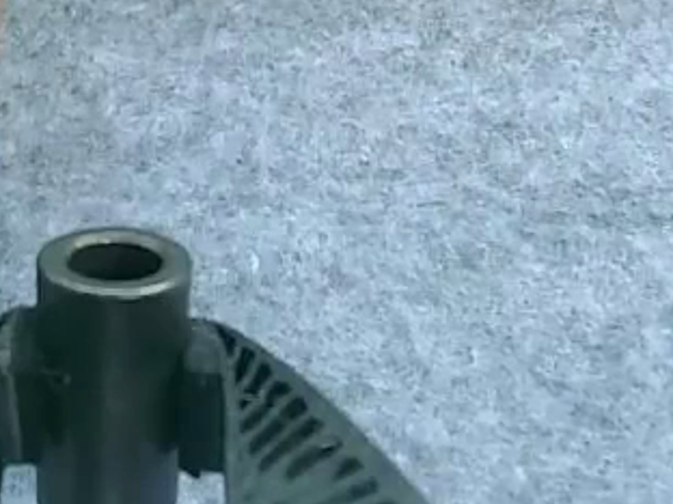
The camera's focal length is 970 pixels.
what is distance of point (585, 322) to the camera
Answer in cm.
It's roughly 19.6 cm from the lens.
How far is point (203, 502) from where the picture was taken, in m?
The depth is 0.176 m.
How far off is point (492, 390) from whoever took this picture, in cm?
Looks like 18.8 cm.
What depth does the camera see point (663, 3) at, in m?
Around 0.233 m.
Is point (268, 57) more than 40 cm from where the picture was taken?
no
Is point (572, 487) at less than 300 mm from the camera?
yes
